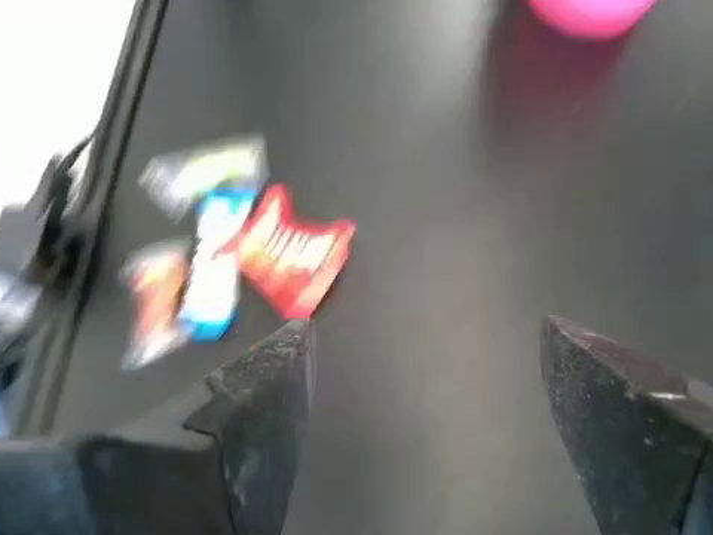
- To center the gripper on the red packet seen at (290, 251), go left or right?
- left
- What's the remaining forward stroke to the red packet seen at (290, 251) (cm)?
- approximately 18.8 cm
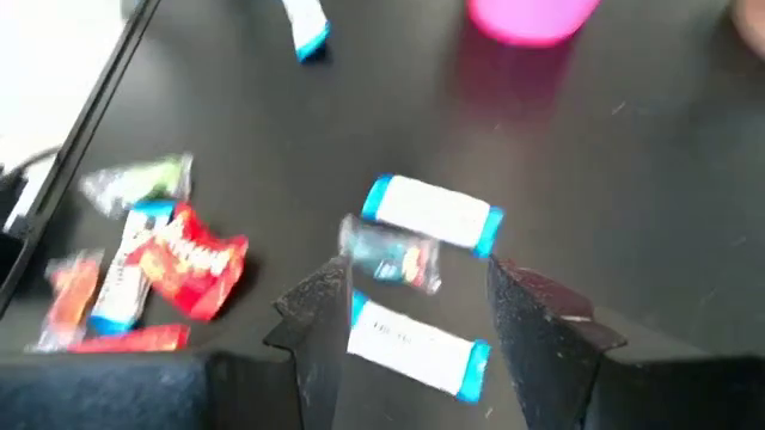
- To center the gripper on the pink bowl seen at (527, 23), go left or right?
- right
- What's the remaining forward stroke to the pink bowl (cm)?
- approximately 26.5 cm
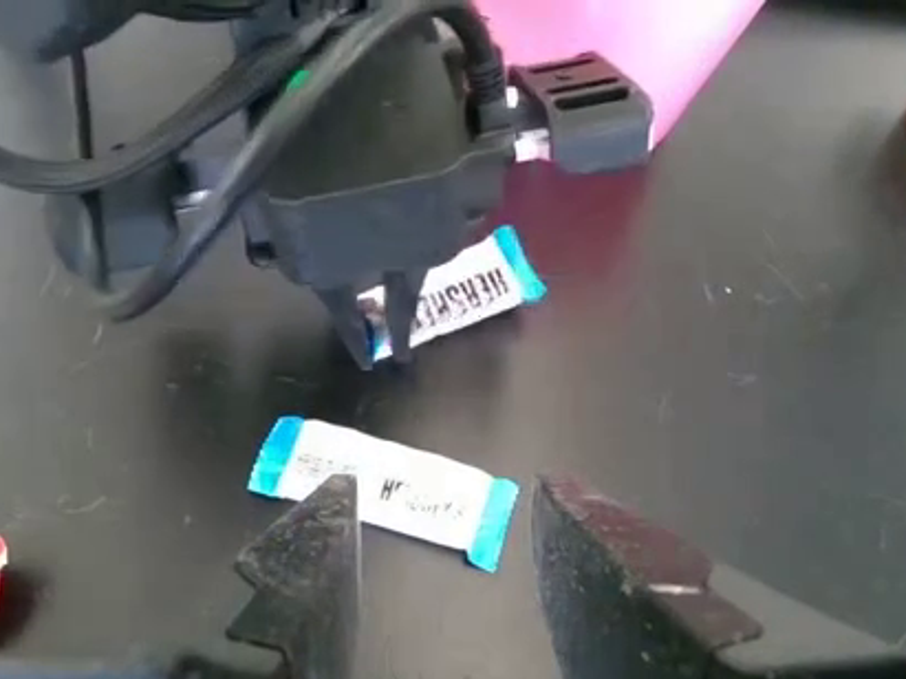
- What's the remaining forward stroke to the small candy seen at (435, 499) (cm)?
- approximately 13.3 cm
